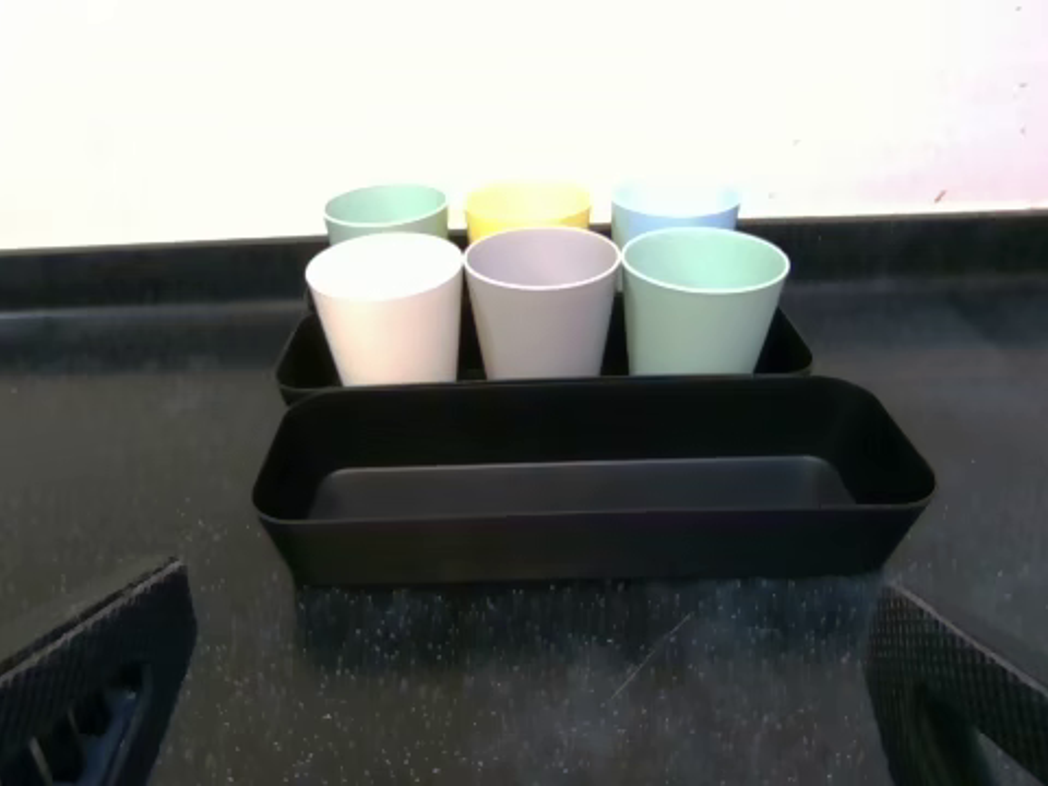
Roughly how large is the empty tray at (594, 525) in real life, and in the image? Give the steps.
True size ≈ 27.5 cm
Opposite edges: (254, 487), (932, 472)
Size in the image = √((932 − 254)² + (487 − 472)²) = 678 px
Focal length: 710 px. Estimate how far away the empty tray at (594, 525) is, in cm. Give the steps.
Depth = focal length × true size ÷ size in the image = 710 × 27.5 ÷ 678 = 28.8 cm
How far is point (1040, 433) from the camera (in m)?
0.366
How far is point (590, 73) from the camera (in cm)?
49.2
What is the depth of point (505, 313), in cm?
34.1
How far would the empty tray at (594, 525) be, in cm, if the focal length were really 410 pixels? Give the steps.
Depth = focal length × true size ÷ size in the image = 410 × 27.5 ÷ 678 = 16.6 cm
